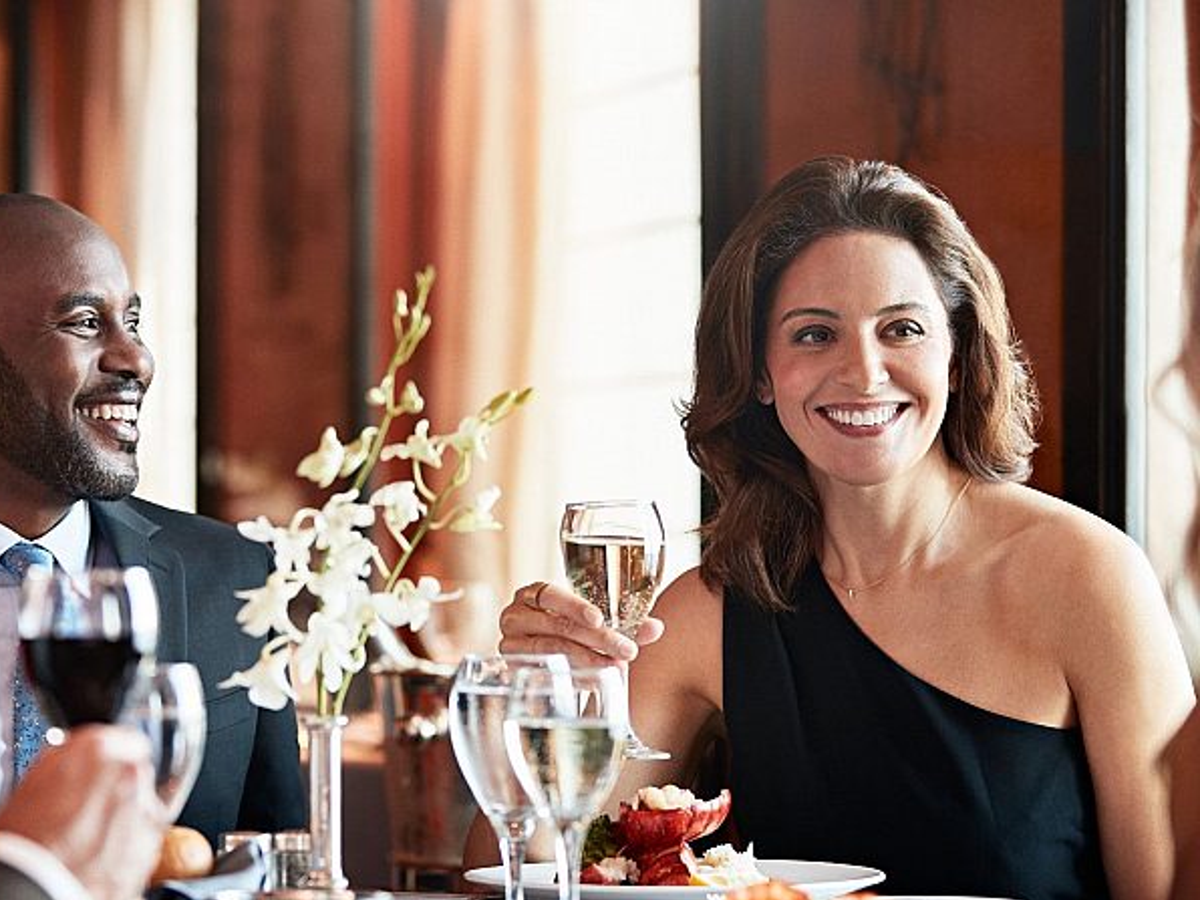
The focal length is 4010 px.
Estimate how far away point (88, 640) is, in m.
2.453
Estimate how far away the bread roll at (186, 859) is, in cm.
277.6
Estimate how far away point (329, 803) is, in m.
2.799
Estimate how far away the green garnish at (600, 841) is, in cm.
302.6
